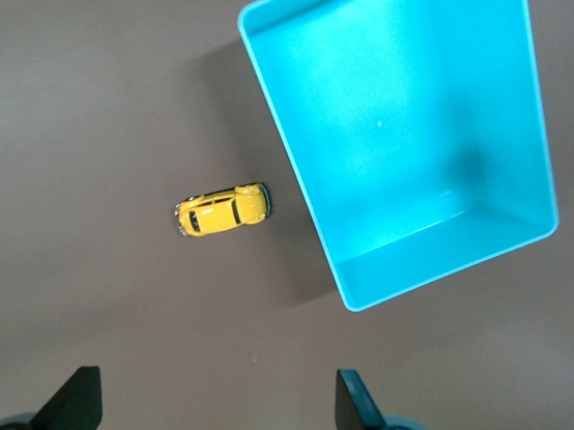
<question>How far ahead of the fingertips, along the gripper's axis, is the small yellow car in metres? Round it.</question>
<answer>0.31</answer>
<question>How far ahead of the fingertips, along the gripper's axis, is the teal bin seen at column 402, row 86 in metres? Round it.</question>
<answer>0.32</answer>
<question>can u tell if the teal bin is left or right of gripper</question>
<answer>right</answer>
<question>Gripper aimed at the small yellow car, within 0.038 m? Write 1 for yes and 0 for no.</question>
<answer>0</answer>
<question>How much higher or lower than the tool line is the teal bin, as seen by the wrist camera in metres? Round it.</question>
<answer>up: 0.19</answer>
